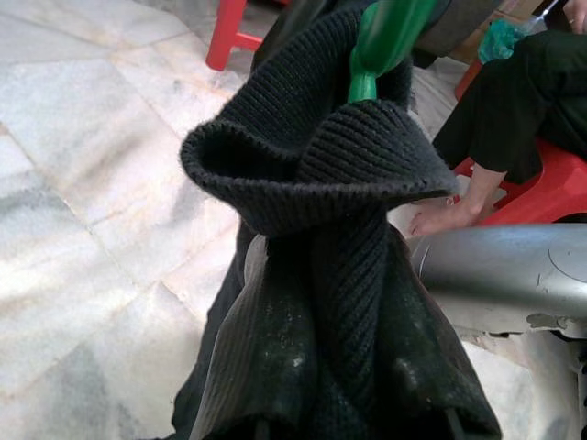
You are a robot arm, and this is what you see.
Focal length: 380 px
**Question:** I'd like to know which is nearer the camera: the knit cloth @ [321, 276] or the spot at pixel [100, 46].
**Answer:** The knit cloth @ [321, 276].

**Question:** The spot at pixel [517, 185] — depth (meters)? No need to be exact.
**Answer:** 1.03 meters or so.

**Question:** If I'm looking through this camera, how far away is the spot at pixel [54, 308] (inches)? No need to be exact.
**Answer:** The spot at pixel [54, 308] sits about 28 inches away.

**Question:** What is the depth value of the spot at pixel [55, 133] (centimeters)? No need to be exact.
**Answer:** Approximately 90 centimeters.

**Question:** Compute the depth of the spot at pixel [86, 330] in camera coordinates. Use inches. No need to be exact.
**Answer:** It's roughly 28 inches from the lens.

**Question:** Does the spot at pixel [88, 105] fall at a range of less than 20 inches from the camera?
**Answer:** no

